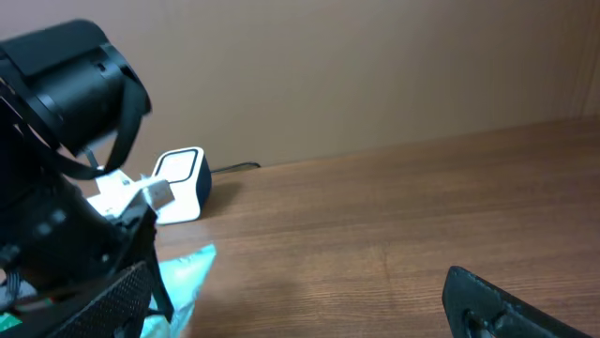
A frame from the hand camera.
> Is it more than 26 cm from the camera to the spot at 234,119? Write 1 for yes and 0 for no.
1
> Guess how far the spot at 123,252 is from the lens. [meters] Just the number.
0.186
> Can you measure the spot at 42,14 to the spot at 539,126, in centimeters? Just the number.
93.3
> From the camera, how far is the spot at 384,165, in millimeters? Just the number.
554
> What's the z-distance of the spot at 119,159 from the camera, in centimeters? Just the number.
17.8
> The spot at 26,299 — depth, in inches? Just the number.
7.0
